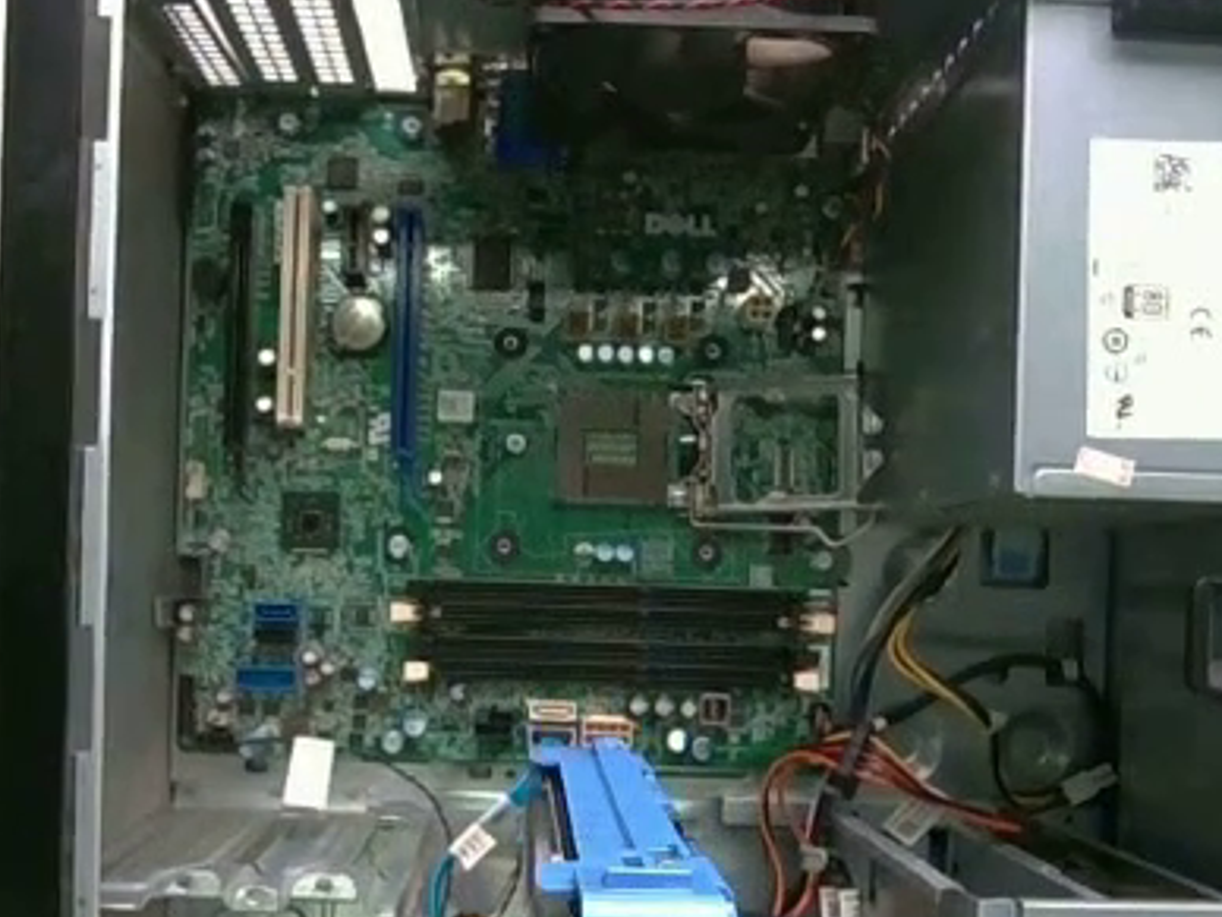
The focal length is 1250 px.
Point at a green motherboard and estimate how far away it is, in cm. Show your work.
Position in the image: (518, 414)
Opposite edges: (185, 422), (859, 443)
Apparent size = √((859 − 185)² + (443 − 422)²) = 674 px
True size ≈ 24.4 cm
Distance from the camera = focal length × true size ÷ apparent size = 1250 × 24.4 ÷ 674 = 45.3 cm
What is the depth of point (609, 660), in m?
0.46
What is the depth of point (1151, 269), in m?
0.32
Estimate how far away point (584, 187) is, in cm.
46.0
